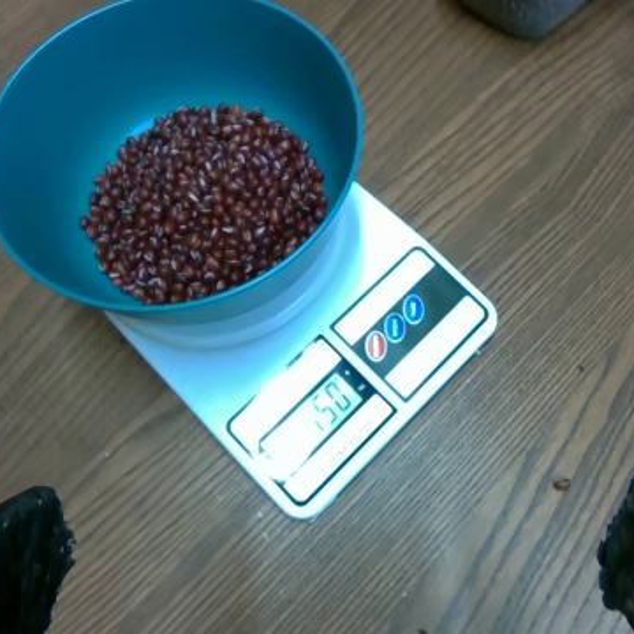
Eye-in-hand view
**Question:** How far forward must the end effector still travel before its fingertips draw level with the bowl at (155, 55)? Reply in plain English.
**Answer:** Moving straight along its axis, the tool tip reaches the level of the bowl at (155, 55) after 10.1 in.

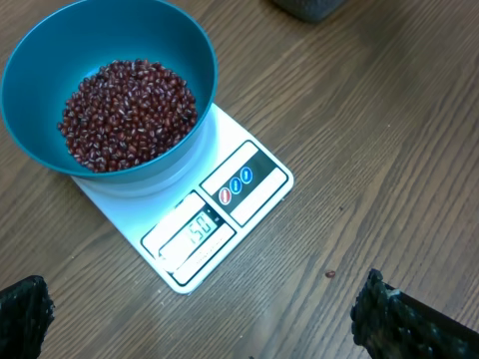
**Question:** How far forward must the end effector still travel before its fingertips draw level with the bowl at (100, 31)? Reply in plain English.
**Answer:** Moving straight along its axis, the tool tip reaches the level of the bowl at (100, 31) after 10.1 in.

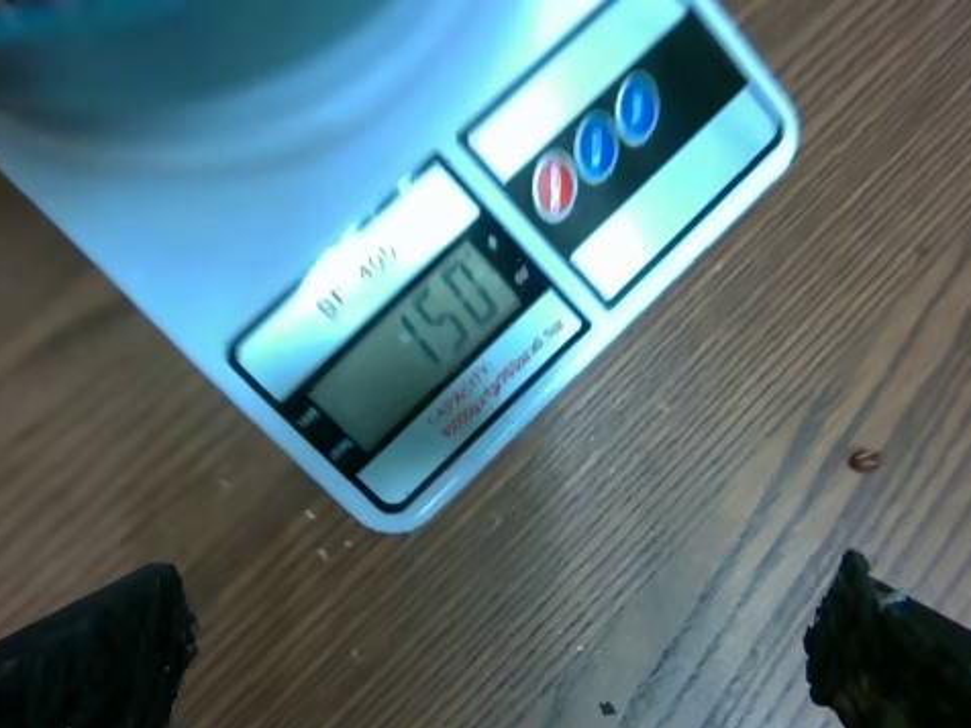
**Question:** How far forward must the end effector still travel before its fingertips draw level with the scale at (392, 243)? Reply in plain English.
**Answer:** Moving straight along its axis, the tool tip reaches the level of the scale at (392, 243) after 3.2 in.

